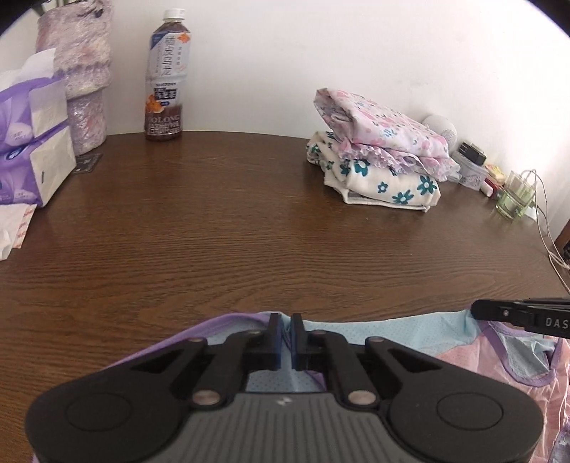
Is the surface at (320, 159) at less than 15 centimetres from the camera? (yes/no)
No
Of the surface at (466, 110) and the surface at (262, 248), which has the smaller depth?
The surface at (262, 248)
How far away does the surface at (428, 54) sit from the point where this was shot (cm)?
35.4 centimetres
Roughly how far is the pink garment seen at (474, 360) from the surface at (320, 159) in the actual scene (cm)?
30.5 centimetres
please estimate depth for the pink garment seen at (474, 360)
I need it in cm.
17.5 centimetres
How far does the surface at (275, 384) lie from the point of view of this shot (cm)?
13.9 centimetres
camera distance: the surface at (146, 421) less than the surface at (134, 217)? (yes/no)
Yes
